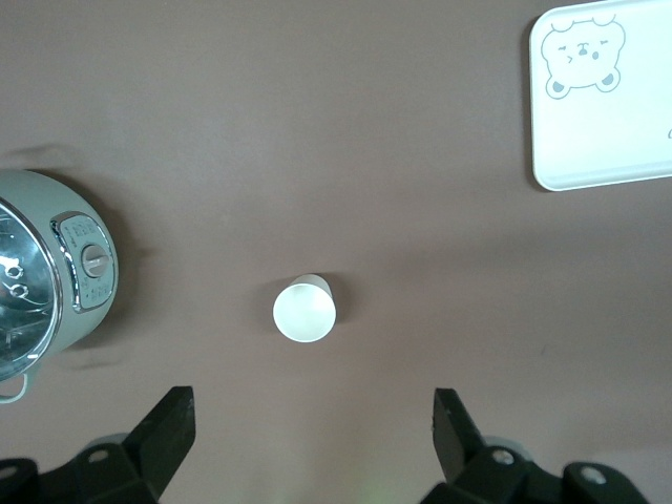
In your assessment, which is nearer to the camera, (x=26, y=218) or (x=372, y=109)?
(x=26, y=218)

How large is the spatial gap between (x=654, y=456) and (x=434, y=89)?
654mm

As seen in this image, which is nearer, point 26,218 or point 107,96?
point 26,218

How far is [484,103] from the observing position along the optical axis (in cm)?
52.3

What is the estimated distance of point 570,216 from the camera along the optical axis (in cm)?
55.4

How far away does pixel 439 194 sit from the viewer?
1.805ft

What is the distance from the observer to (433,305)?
58.4 cm

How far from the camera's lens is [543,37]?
50.1cm

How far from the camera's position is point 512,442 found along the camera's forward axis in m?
0.631

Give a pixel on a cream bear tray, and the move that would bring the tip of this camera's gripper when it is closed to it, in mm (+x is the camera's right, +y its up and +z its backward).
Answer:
[609, 96], offset (356, 268, -352)

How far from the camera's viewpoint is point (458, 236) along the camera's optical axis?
0.562 metres

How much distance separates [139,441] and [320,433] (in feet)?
1.848

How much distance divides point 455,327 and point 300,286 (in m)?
0.244

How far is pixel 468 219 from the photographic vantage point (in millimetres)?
557

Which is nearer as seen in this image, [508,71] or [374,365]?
[508,71]

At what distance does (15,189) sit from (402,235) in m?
0.469

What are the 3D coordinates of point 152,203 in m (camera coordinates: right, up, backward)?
(-0.257, 0.074, -0.558)

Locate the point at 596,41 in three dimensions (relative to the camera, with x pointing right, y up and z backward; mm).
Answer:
(321, 268, -502)
